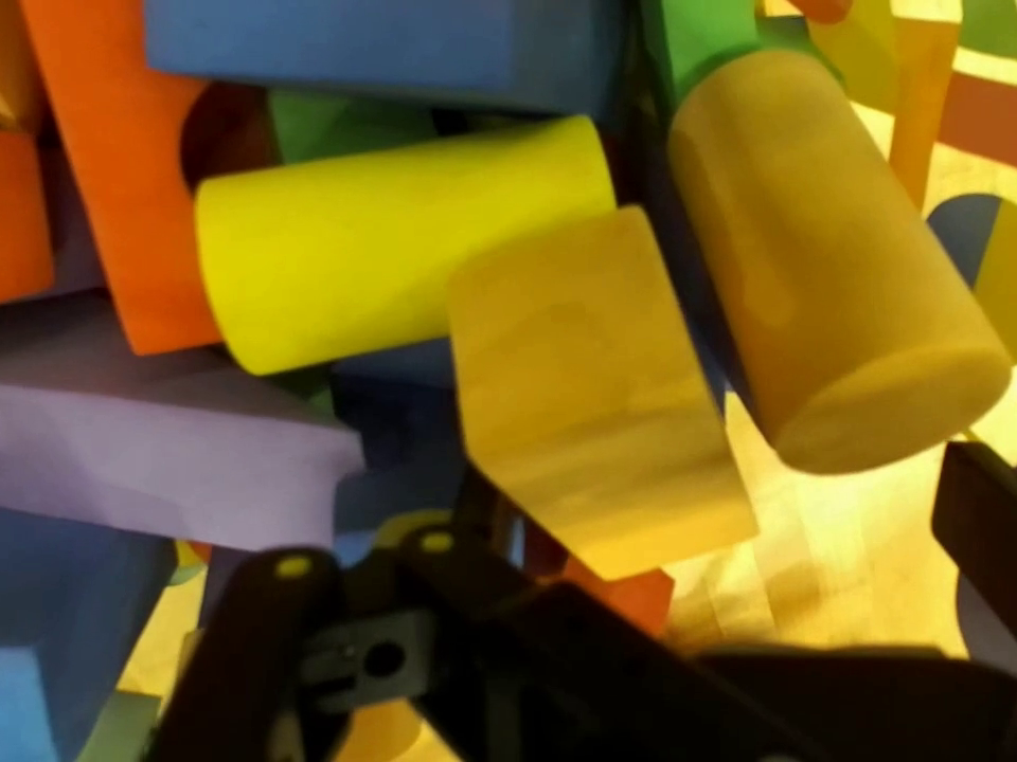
Set the gripper width for the ochre block near (586, 360): how wide is it in millimeters? Format: JSON
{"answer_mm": 38}
what is distance of the orange-red block near (135, 212) to the camera
(Unit: millimeters) Format: JSON
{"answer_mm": 156}
how big is the ochre block near (586, 360) lengthwise
(Unit: millimeters) Format: JSON
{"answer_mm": 70}
I want to know how far the yellow block near (393, 245) is from the camera. (Unit: millimeters) Format: JSON
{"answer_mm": 137}
